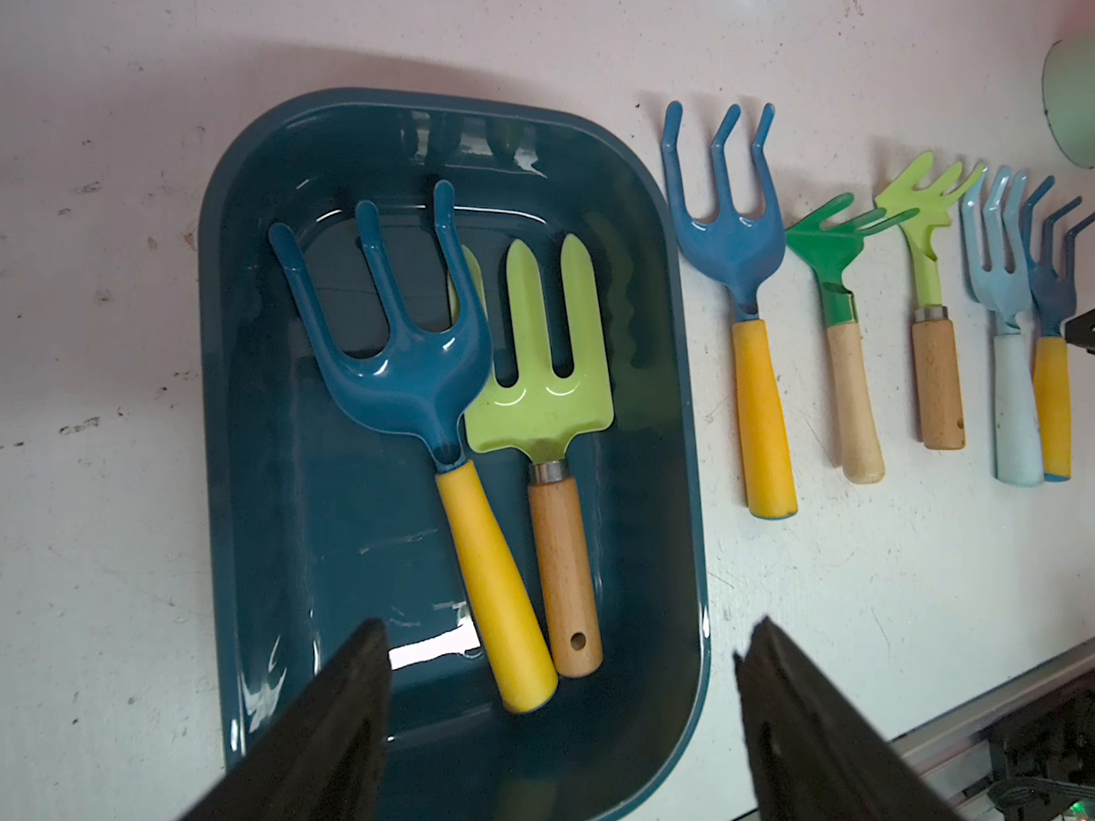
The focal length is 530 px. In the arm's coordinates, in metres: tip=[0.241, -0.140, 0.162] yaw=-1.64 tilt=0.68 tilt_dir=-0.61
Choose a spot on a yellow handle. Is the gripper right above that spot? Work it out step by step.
Yellow handle: at (507, 624)
Going straight down, the gripper lands at: (431, 512)
Error right in the image ≈ 0.029 m
Error up in the image ≈ -0.042 m
Image right, in the arm's axes = (cos(yaw), sin(yaw)) = (cos(-1.64), sin(-1.64)) = (-0.069, -0.998)
Image up, in the arm's axes = (-sin(yaw), cos(yaw)) = (0.998, -0.069)
Move = error right * image right + error up * image up = 0.029 * (-0.069, -0.998) + (-0.042) * (0.998, -0.069) = (-0.044, -0.026) m
Goal = tip + move = (0.241, -0.140) + (-0.044, -0.026) = (0.197, -0.166) m
Length of the move = sqrt((-0.044)^2 + (-0.026)^2) = 0.051 m
Lined up (within 0.02 m)? 0.051 >= 0.02, so no
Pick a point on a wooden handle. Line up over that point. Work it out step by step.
Wooden handle: at (554, 497)
Going straight down, the gripper lands at: (431, 512)
Error right in the image ≈ 0.050 m
Error up in the image ≈ 0.005 m
Image right, in the arm's axes = (cos(yaw), sin(yaw)) = (cos(-1.64), sin(-1.64)) = (-0.069, -0.998)
Image up, in the arm's axes = (-sin(yaw), cos(yaw)) = (0.998, -0.069)
Move = error right * image right + error up * image up = 0.050 * (-0.069, -0.998) + 0.005 * (0.998, -0.069) = (0.002, -0.050) m
Goal = tip + move = (0.241, -0.140) + (0.002, -0.050) = (0.243, -0.190) m
Length of the move = sqrt(0.002^2 + (-0.050)^2) = 0.050 m
Lined up before the move (within 0.02 m)? 0.050 >= 0.02, so no
